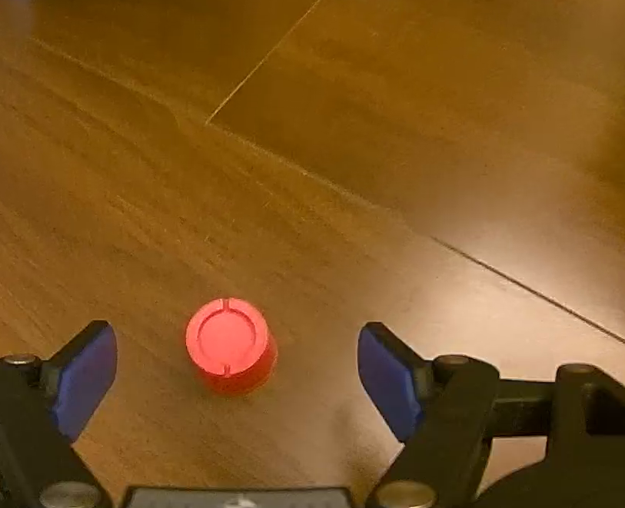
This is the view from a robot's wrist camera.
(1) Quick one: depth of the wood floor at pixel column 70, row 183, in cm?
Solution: ~29.6 cm
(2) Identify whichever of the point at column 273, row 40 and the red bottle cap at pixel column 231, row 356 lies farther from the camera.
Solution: the point at column 273, row 40
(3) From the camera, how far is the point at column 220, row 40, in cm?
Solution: ~33.9 cm
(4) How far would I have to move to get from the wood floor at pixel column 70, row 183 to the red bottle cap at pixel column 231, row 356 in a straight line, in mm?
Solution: ~149 mm
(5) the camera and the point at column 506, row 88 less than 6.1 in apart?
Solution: no
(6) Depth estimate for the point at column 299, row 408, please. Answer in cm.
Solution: ~24.0 cm
